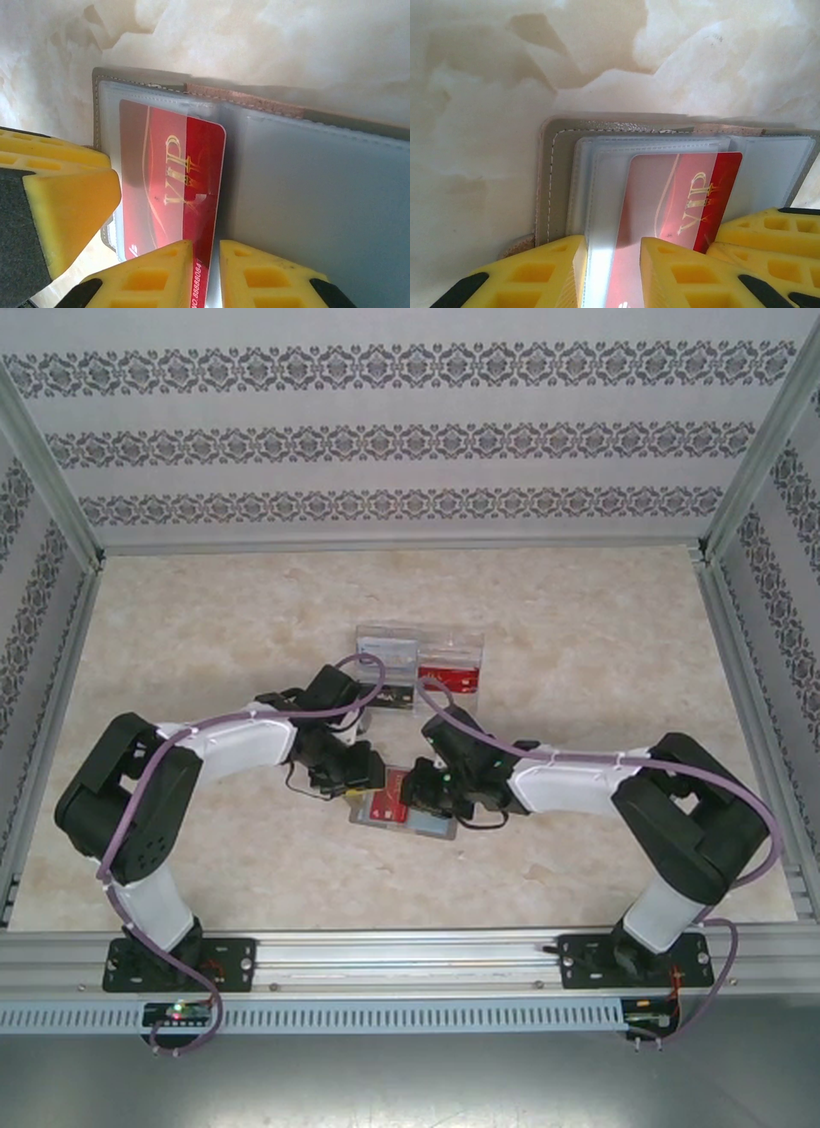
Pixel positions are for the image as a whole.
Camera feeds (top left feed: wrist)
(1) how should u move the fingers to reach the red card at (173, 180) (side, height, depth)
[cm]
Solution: left 1.3 centimetres; up 2.3 centimetres; forward 1.3 centimetres
